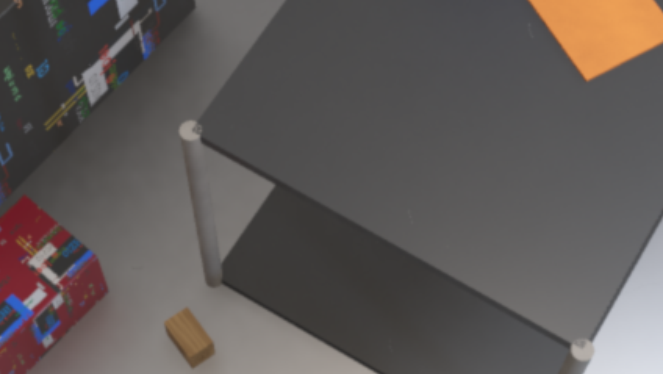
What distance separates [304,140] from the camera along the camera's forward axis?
88.4cm

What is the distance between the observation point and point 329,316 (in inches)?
42.50

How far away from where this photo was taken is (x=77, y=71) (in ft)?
3.594

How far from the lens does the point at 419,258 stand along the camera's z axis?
0.853m

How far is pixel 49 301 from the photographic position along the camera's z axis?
101.9 cm

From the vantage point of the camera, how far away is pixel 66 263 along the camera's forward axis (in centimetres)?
103.1

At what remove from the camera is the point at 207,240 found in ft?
3.338

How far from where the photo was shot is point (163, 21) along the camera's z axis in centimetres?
116.4

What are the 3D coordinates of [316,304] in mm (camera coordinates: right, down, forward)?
(-11, 85, 1083)

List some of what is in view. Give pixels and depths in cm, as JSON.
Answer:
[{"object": "tile", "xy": [601, 16], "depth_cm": 92.0}]
